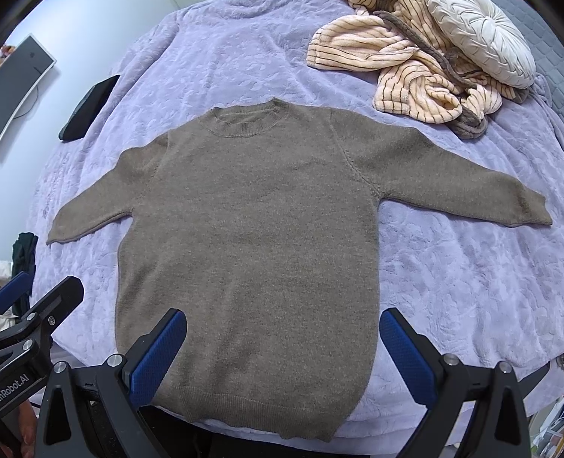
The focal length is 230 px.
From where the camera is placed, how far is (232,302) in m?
0.276

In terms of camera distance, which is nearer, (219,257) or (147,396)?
(147,396)

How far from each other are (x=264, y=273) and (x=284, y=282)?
2.9cm

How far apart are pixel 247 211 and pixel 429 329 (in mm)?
302

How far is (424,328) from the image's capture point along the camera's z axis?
0.239 meters

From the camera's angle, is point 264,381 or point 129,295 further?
point 129,295

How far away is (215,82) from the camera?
44.3 centimetres

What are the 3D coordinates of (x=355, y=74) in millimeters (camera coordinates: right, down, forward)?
(158, -339, 400)

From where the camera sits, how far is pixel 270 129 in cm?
37.1

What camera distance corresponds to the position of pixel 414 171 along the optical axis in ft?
1.007

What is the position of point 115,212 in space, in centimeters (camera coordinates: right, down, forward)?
(-32.3, -3.8, 36.5)

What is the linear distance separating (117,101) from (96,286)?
574 mm

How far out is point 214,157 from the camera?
0.366 metres

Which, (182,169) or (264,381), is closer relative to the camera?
(264,381)

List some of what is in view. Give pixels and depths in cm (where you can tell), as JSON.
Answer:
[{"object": "small brown knit sweater", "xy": [251, 233], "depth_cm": 31.0}, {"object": "round cream cushion", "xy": [479, 42]}, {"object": "striped peach blanket", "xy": [400, 72], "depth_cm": 35.5}, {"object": "lilac bedspread", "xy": [457, 282], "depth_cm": 24.9}]

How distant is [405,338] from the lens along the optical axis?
79 mm

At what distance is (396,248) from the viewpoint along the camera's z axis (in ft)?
0.922

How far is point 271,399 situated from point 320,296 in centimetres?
14.5
